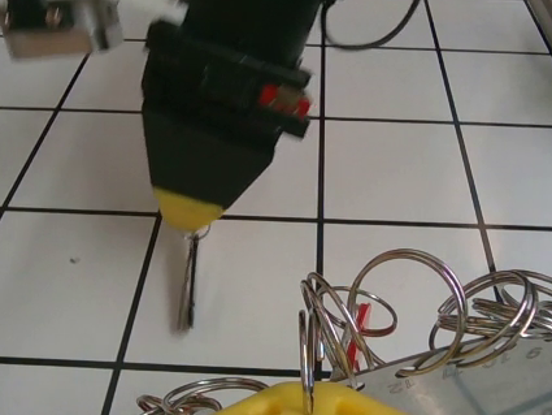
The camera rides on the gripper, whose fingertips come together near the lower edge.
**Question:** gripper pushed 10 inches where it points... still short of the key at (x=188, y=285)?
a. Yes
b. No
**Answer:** b

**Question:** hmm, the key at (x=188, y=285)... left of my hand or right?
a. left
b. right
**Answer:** a

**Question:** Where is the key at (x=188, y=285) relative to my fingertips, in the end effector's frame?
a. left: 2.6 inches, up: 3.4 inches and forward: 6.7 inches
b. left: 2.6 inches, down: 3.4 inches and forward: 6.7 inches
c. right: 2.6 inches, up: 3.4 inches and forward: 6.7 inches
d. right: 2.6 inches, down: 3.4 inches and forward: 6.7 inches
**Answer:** b

